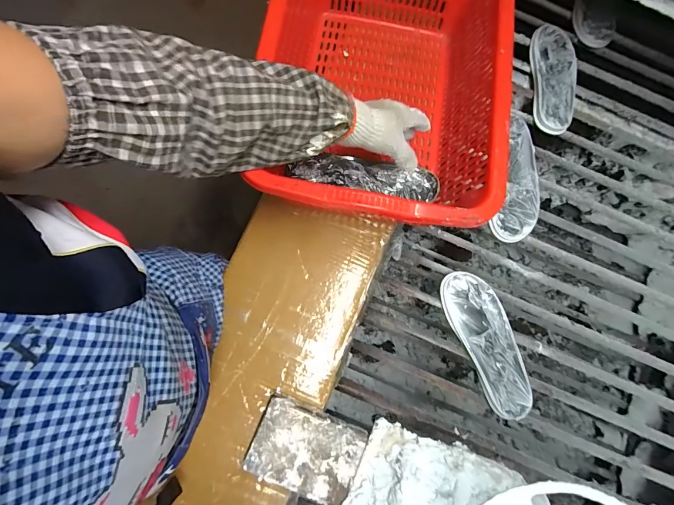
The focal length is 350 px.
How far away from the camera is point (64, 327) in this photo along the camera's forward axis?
19.8 cm

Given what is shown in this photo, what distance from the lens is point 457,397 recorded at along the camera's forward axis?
118.0cm

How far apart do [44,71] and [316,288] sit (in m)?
0.447

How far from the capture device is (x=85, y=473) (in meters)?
0.232

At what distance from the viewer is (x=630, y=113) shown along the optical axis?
0.828 m

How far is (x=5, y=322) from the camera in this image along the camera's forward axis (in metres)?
0.168

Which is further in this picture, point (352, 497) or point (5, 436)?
point (352, 497)

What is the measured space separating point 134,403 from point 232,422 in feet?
1.028

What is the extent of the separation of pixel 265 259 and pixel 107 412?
0.379 metres

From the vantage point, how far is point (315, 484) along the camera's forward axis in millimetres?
505

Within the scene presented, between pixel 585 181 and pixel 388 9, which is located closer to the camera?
pixel 388 9

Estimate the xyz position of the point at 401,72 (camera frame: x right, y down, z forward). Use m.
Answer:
(0.131, -0.366, 0.702)

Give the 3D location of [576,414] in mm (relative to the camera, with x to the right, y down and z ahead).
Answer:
(741, 502, 1070)

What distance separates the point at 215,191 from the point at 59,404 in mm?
1308

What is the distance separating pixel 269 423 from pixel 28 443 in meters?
0.368

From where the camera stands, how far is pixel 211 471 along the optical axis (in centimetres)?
52.7

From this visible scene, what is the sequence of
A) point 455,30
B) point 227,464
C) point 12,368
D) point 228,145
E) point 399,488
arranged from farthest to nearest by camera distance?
point 455,30, point 227,464, point 399,488, point 228,145, point 12,368

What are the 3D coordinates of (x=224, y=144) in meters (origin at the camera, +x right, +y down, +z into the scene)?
(-0.119, -0.114, 0.365)

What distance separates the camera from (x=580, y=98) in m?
0.811

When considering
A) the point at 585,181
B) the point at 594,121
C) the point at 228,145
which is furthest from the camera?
the point at 585,181

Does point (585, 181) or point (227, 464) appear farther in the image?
point (585, 181)

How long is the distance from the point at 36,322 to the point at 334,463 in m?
0.460

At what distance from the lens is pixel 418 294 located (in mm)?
660
